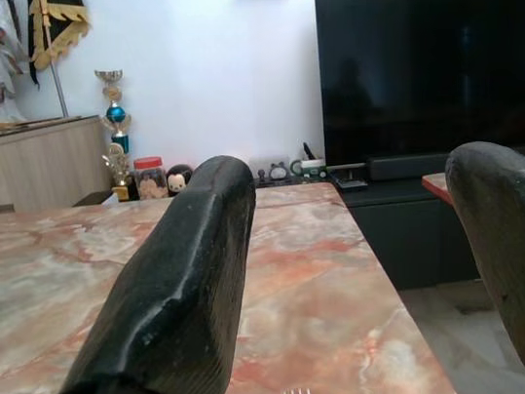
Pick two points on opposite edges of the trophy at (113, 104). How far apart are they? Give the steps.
Actual span ≈ 27.9 cm
Edge pixels: (109, 71), (120, 145)
Span in the image = √((120 − 109)² + (145 − 71)²) = 75 px
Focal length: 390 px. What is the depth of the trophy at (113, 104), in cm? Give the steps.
Distance from the camera = focal length × actual span / span in the image = 390 × 27.9 / 75 = 145.1 cm
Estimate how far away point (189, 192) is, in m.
0.075
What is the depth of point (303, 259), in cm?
55.8
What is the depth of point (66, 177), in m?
1.241
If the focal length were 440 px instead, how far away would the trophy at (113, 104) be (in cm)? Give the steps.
Distance from the camera = focal length × actual span / span in the image = 440 × 27.9 / 75 = 163.7 cm
